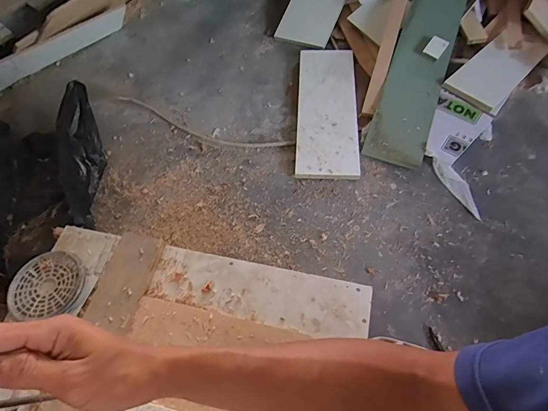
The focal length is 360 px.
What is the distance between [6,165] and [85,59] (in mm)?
520

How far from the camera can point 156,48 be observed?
1.28 meters

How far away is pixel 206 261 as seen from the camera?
62.1 cm

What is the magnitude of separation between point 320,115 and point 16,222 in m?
0.83

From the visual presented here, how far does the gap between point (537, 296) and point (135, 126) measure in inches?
43.48

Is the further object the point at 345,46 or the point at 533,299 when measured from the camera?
the point at 345,46

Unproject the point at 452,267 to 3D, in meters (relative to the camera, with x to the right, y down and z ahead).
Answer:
(0.401, 0.139, 0.816)

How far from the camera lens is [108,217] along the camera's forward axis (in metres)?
0.92

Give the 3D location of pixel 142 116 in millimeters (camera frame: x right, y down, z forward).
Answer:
(-396, -267, 1095)

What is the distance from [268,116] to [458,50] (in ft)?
1.94

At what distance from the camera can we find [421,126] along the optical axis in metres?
0.98

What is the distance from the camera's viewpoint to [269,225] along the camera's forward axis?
0.89 m

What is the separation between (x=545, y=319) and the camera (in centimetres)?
73.5

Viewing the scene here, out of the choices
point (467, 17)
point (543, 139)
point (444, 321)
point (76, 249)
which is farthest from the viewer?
point (467, 17)

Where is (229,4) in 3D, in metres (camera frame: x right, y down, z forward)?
(-0.175, -0.793, 1.428)

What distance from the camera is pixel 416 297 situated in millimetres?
786

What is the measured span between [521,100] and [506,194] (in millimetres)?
303

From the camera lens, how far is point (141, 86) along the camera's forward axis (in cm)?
116.6

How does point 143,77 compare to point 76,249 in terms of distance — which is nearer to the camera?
point 76,249

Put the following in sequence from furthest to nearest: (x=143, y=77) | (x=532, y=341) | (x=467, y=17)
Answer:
(x=143, y=77) → (x=467, y=17) → (x=532, y=341)

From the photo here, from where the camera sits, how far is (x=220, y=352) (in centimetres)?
31.3

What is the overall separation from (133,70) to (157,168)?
1.383 feet

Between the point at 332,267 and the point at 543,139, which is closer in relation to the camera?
the point at 332,267
